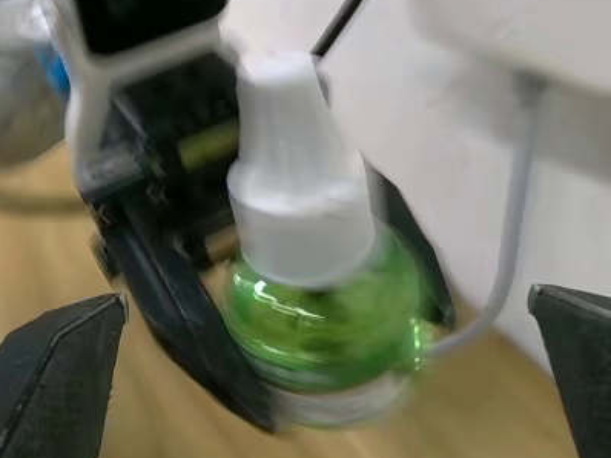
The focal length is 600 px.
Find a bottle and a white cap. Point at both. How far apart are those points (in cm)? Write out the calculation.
Bottle: at (321, 300), depth ≈ 12.9 cm
White cap: at (298, 185), depth ≈ 11.8 cm
Offset across the image ≈ 2.4 cm
Depth offset = 12.9 - 11.8 = 1.1 cm
Distance = √(offset across the image² + depth offset²) = √(2.4² + 1.1²) = 2.6 cm
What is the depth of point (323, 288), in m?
0.13
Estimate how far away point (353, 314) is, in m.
0.13
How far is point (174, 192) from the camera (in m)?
0.17
